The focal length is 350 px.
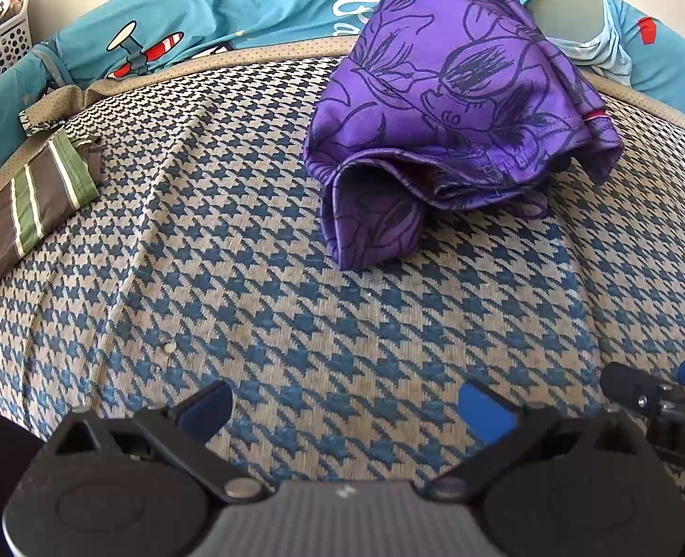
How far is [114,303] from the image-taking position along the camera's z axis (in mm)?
210

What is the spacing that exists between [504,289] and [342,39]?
401 mm

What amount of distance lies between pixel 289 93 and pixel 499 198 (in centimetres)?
26.5

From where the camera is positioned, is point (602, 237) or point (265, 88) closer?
point (602, 237)

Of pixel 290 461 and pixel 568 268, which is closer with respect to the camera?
pixel 290 461

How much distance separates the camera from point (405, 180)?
19.3cm

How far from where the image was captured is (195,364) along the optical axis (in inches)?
7.35

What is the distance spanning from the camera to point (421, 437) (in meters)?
0.157

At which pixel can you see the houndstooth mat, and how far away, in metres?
[291, 317], 0.201 metres

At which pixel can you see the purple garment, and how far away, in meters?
(455, 97), 0.176 meters

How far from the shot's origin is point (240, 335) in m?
0.196

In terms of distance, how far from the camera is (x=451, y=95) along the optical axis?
0.177 metres

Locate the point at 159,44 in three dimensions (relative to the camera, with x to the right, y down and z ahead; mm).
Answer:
(-296, -387, 415)

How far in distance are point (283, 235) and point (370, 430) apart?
0.142 m

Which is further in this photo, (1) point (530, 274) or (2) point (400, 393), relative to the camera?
(1) point (530, 274)

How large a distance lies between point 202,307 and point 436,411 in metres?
0.152

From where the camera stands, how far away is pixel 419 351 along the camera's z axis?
0.602ft

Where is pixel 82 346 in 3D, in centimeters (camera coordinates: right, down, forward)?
(-18.3, 4.4, 19.2)

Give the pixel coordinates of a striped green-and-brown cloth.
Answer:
(25, 209)

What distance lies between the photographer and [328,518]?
4.7cm
